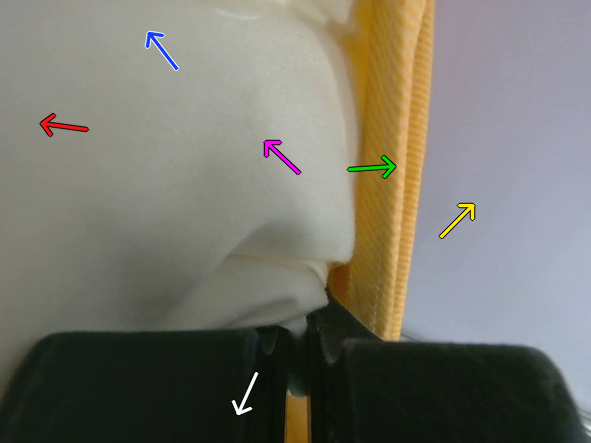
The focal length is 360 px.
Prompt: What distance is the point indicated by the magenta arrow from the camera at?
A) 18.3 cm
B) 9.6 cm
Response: B

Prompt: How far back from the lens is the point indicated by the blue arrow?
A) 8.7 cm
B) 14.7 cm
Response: A

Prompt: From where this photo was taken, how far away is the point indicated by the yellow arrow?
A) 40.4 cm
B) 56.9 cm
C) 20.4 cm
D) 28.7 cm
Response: B

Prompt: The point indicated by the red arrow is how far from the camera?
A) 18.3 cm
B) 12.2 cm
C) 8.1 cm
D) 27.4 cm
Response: C

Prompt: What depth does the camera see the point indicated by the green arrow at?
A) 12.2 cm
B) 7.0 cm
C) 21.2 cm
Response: A

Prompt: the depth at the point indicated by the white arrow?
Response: 3.5 cm.

